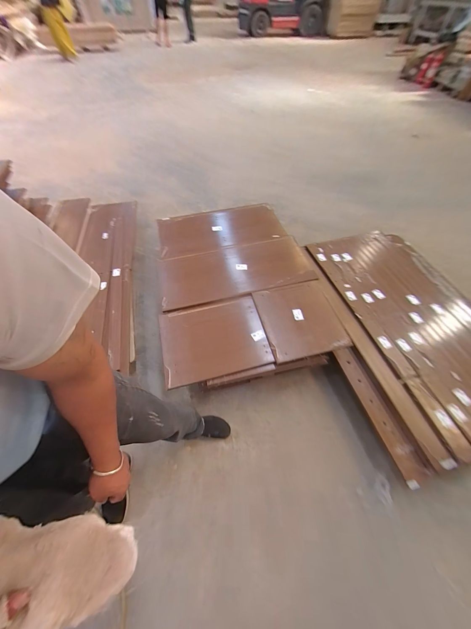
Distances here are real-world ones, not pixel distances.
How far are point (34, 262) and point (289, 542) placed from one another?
3.862 feet

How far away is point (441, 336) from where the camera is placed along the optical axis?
1162 mm

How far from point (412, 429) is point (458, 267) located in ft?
4.341

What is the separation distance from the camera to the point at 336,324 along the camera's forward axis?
1118 millimetres

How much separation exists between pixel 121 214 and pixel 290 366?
1651 mm

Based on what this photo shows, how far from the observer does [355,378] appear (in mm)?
1118

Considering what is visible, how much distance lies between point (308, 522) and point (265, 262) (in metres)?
1.199

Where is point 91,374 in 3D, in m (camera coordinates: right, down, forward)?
(-0.218, 0.091, 0.357)

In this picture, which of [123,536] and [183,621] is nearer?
[123,536]

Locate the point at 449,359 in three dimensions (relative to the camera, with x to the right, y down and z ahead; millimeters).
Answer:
(1018, 213, 1121)

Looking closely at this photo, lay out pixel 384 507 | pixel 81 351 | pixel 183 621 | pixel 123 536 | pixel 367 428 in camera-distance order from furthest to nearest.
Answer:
pixel 367 428
pixel 384 507
pixel 183 621
pixel 123 536
pixel 81 351

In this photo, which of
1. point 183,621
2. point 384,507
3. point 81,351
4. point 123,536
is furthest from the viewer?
point 384,507

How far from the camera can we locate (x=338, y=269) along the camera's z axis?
4.747ft

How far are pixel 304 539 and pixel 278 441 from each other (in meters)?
0.335

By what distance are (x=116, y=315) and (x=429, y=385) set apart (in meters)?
1.574

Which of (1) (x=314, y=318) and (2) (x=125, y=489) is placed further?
(1) (x=314, y=318)

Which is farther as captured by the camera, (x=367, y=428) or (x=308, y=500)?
(x=367, y=428)

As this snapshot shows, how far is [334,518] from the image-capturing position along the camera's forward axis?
35.47 inches

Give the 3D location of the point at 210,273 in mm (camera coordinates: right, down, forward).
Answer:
(-143, -233, 1329)

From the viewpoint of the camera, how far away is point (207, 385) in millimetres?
1037

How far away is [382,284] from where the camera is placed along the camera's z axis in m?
1.405

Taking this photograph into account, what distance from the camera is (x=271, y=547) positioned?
869 millimetres

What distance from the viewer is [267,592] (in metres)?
0.801
